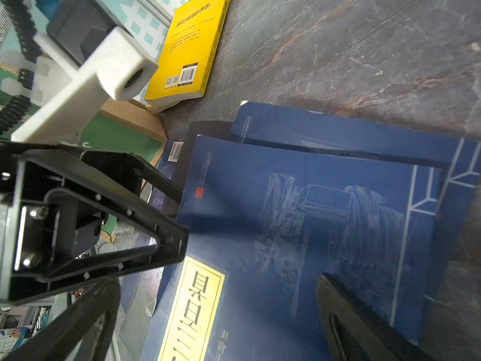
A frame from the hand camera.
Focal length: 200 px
Prompt: Shift needed to aim at the yellow book, excluding any forward motion (centimeters)? Answer in JSON. Count right and down as positive.
Response: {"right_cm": -7.2, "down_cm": -6.6}

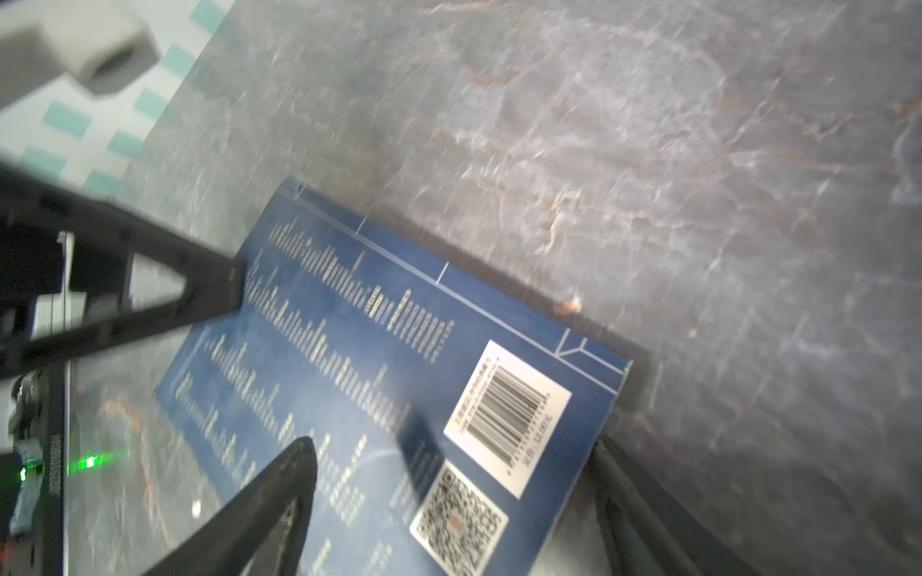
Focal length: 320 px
Prompt: Shift needed to aim at the navy book, excluding any forward motion (centimeters)? Answer in JSON. Use signs: + is right and down.
Response: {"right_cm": -0.2, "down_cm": -0.5}

